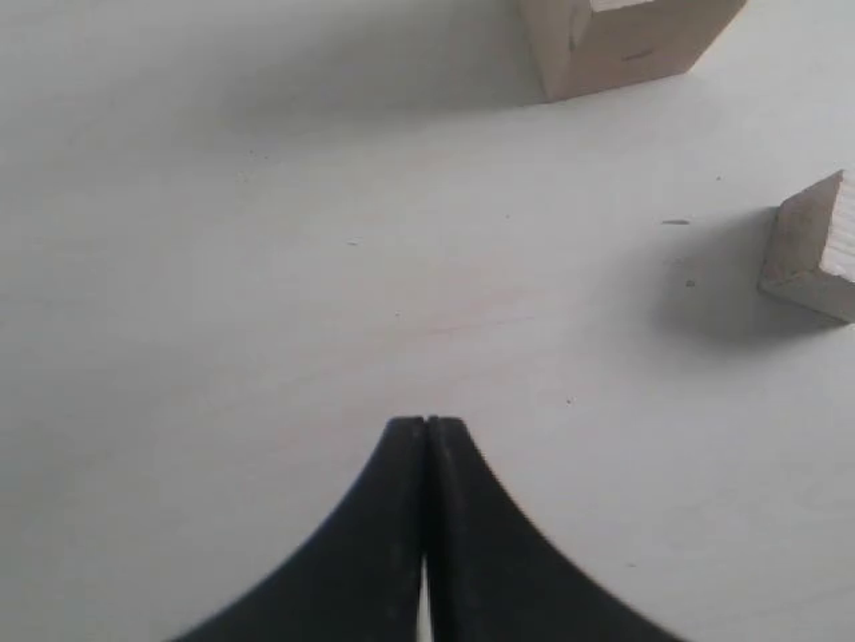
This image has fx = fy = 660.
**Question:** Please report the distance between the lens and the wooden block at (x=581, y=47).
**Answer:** 11.6 inches.

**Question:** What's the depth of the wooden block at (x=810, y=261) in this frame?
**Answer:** 11.5 inches.

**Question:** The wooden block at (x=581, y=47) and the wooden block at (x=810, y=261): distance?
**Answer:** 5.4 inches.

